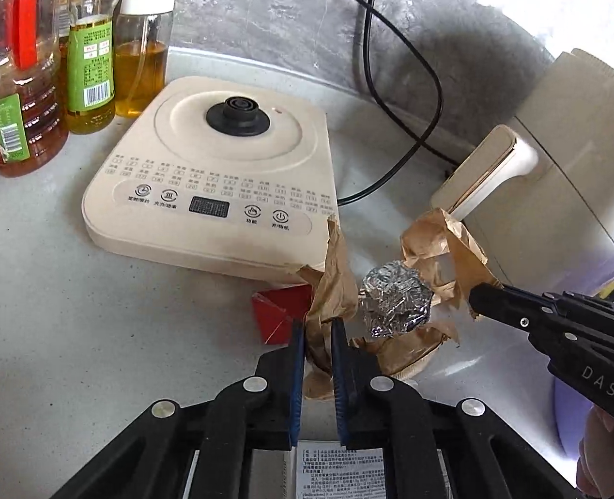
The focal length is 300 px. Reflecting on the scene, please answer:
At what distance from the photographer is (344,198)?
9.61 inches

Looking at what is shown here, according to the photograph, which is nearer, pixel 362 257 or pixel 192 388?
pixel 192 388

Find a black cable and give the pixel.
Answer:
[439, 94]

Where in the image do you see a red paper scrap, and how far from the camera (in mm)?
[279,318], 161 mm

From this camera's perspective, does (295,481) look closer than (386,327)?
Yes

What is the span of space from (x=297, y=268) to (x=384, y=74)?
0.847 ft

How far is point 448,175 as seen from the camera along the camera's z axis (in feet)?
1.20

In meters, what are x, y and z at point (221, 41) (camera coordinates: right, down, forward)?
(-0.094, -0.223, 0.254)

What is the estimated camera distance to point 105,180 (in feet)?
0.51

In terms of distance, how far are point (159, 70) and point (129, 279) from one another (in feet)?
0.68

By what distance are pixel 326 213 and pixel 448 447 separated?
0.528ft

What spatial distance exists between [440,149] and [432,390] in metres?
0.30

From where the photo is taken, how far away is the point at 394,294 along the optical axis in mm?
166

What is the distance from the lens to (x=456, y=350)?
0.660ft

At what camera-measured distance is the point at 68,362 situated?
0.11 m

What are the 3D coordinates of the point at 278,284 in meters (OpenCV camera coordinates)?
(-0.017, 0.021, 0.179)

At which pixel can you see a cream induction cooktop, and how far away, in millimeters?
(214, 175), 188 millimeters

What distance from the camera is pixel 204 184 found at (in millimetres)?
180

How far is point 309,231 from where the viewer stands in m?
0.18

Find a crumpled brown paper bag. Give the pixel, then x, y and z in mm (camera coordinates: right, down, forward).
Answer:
[332,291], at (11, 18, 126)

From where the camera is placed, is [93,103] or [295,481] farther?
[93,103]
